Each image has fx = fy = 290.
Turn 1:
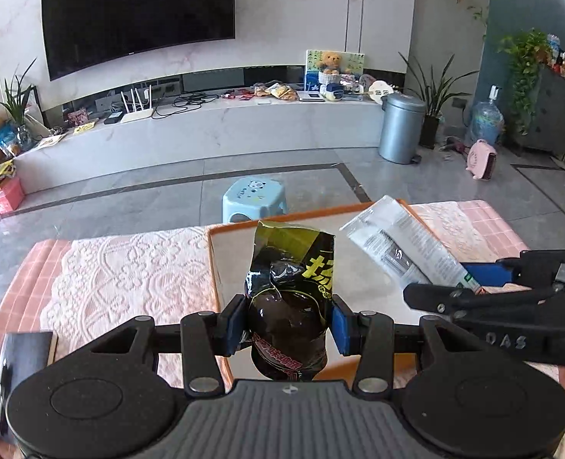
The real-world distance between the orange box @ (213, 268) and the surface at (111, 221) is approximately 1.15 m.
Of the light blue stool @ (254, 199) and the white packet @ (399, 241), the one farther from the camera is the light blue stool.
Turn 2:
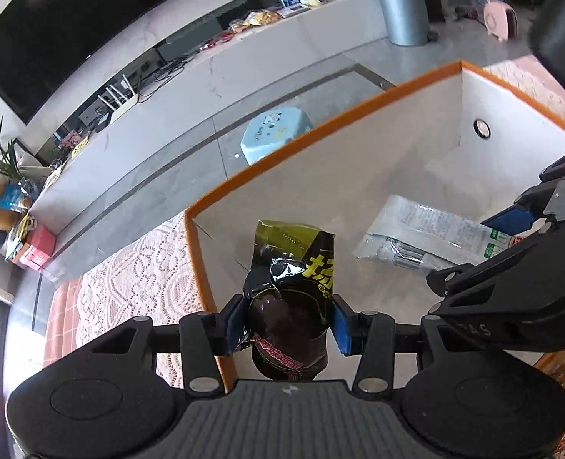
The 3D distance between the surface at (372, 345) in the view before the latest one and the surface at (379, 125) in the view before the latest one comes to 1.79 m.
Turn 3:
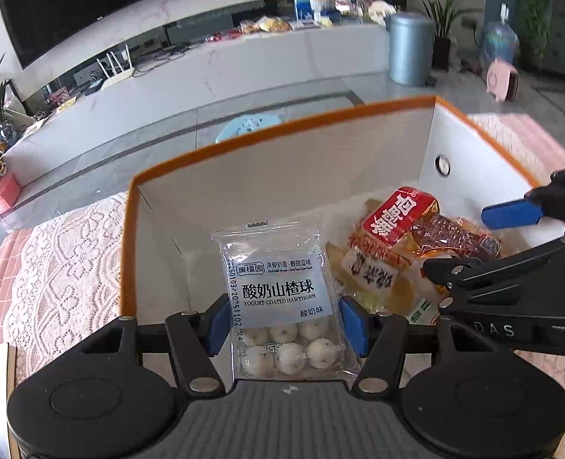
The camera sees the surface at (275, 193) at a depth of 0.26 m.
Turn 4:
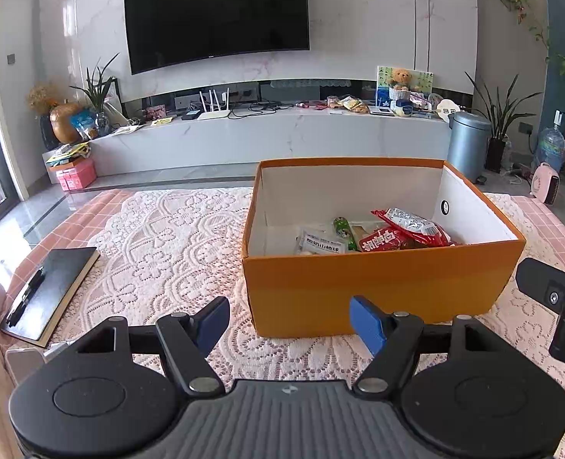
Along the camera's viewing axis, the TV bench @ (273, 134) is 1.61 m out.
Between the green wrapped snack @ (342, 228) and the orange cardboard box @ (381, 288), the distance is 0.17 m.
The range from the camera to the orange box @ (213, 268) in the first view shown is 0.32 m.
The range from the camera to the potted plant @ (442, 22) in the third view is 1.21 m.
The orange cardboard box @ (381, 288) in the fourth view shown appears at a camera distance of 0.24 m.
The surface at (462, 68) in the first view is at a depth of 1.66 m.
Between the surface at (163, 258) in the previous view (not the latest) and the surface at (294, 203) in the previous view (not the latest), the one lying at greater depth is the surface at (294, 203) in the previous view (not the latest).
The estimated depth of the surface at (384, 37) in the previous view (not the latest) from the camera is 1.23 m.
